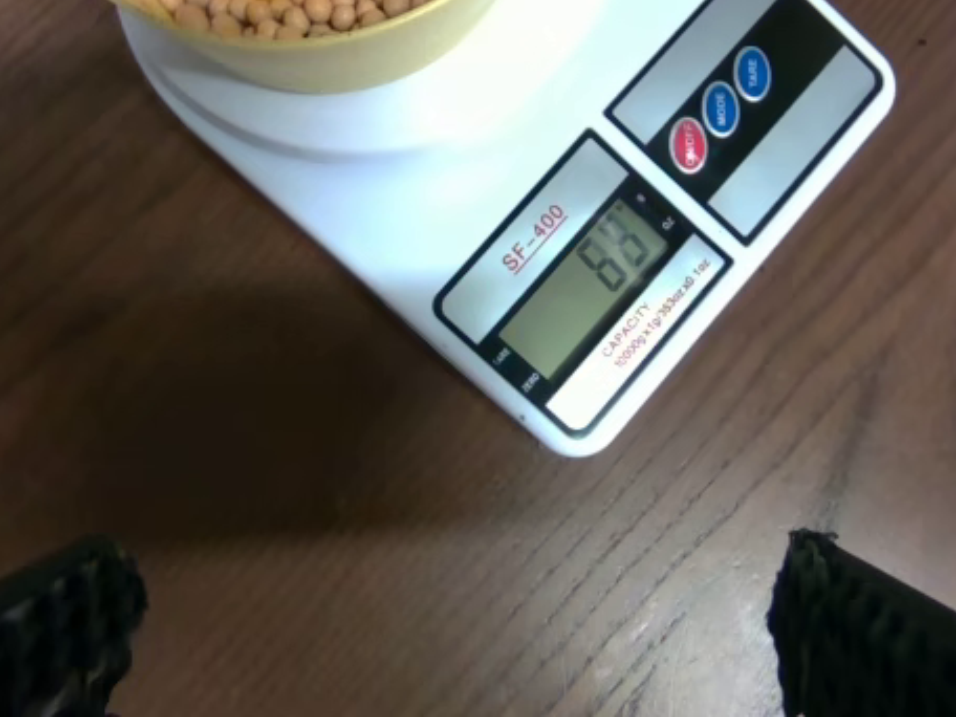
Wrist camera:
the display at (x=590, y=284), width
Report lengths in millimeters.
Looks like 18 mm.

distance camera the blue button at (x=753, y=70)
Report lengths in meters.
Depth: 0.192 m.

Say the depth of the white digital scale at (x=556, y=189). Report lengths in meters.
The camera is 0.183 m from the white digital scale at (x=556, y=189).

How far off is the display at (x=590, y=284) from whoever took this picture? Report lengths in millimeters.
I'd say 181 mm.

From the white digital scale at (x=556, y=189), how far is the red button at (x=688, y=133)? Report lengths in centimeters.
I'd say 4.2 cm.

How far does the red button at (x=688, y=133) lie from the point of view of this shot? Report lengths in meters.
Somewhere near 0.189 m.

